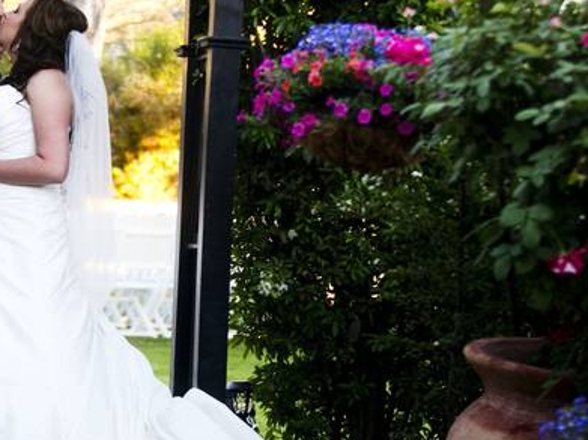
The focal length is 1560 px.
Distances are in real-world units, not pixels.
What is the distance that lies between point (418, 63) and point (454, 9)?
219mm

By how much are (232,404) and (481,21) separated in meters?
2.64

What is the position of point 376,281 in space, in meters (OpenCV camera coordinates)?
(0.35, 0.26, 6.72)

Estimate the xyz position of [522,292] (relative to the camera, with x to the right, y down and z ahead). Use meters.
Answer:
(0.83, 0.26, 5.77)

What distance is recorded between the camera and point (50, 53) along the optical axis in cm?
605

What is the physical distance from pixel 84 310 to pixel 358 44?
1.56 m

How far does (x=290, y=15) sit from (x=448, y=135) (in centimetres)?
191

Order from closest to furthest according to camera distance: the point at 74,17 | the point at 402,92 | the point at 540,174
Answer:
the point at 540,174
the point at 402,92
the point at 74,17

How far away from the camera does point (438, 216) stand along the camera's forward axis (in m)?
6.23

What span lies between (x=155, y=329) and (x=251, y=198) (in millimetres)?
9274

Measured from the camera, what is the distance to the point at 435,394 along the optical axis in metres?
6.55

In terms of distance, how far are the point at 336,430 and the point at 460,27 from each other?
265 centimetres

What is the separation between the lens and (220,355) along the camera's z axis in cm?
634

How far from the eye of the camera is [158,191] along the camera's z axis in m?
22.7

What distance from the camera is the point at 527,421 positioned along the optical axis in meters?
5.04

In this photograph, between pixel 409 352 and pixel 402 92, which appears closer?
pixel 402 92

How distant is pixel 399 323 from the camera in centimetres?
674

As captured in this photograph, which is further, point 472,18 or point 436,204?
point 436,204

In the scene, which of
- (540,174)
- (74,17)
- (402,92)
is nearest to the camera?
(540,174)

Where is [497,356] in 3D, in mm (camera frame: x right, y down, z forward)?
(661, 446, 5212)

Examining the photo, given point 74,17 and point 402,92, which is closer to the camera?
point 402,92

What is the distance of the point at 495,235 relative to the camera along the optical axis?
4.88 m

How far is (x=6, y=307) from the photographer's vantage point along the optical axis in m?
5.87
